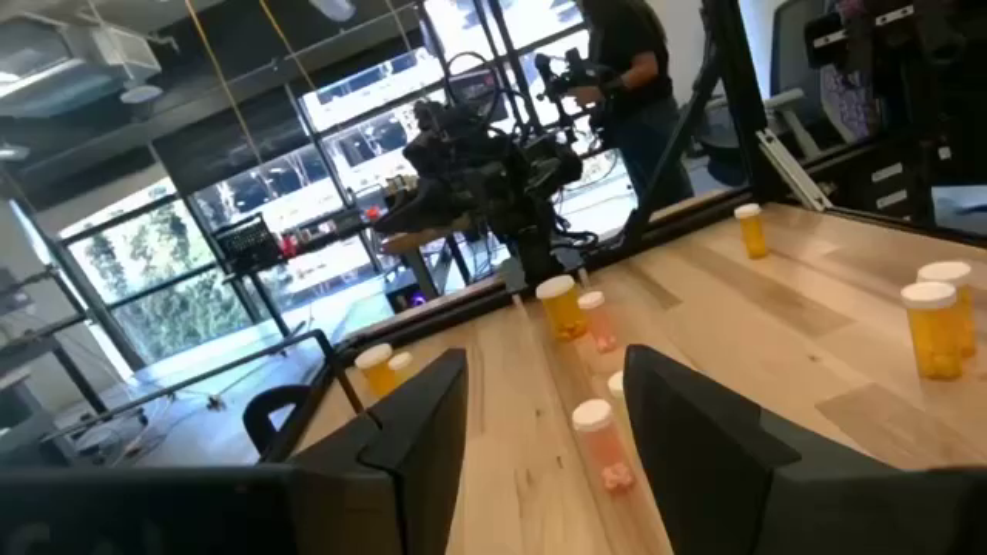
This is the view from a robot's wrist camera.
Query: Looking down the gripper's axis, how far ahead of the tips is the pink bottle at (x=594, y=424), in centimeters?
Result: about 17.6 cm
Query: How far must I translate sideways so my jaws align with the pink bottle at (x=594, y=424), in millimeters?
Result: 51 mm right
